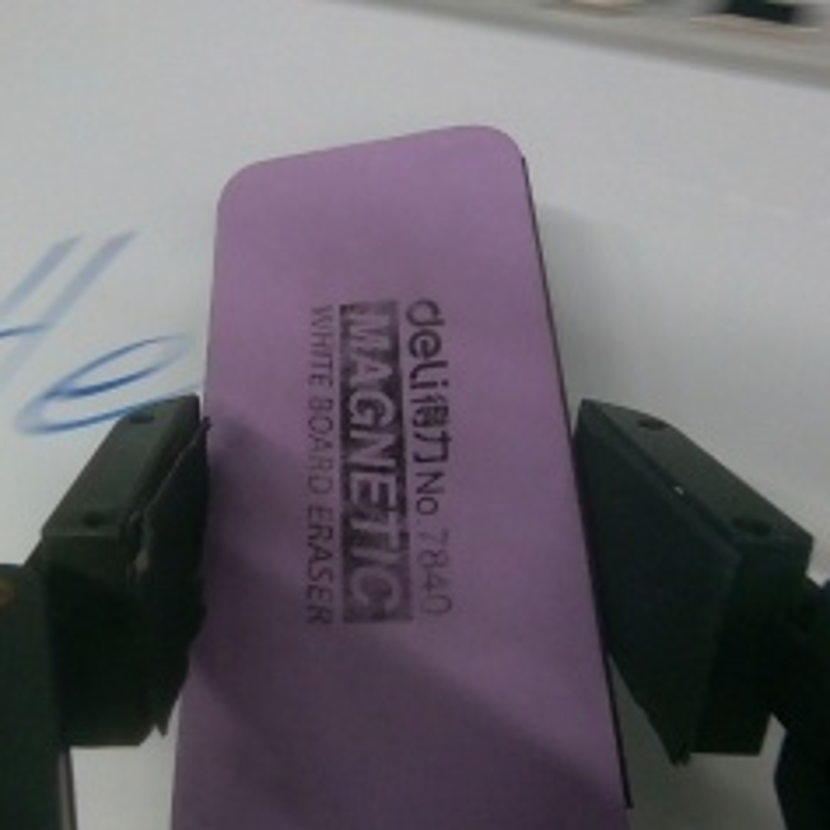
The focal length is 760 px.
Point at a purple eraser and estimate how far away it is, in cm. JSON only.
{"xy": [397, 712], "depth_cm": 7.8}
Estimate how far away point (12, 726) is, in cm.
5.2
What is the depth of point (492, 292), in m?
0.094
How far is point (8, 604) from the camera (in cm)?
6.5
